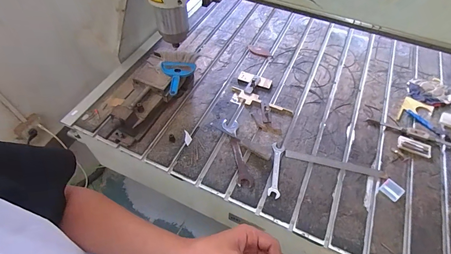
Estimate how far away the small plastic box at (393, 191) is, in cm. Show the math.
Edges: (383, 183), (400, 197)
True span across the line of sight ≈ 7.0 cm
Span in the image = √((400 - 383)² + (197 - 183)²) = 22 px
Focal length ≈ 260 px
Depth = focal length × true span / span in the image = 260 × 7.0 / 22 = 82.7 cm
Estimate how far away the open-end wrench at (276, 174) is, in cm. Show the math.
Edges: (280, 147), (275, 199)
True span across the line of sight ≈ 16.5 cm
Span in the image = √((280 - 275)² + (199 - 147)²) = 52 px
Depth = focal length × true span / span in the image = 260 × 16.5 / 52 = 82.5 cm
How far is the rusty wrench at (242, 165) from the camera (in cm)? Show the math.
Edges: (238, 139), (246, 185)
True span across the line of sight ≈ 15.2 cm
Span in the image = √((246 - 238)² + (185 - 139)²) = 47 px
Depth = focal length × true span / span in the image = 260 × 15.2 / 47 = 84.1 cm
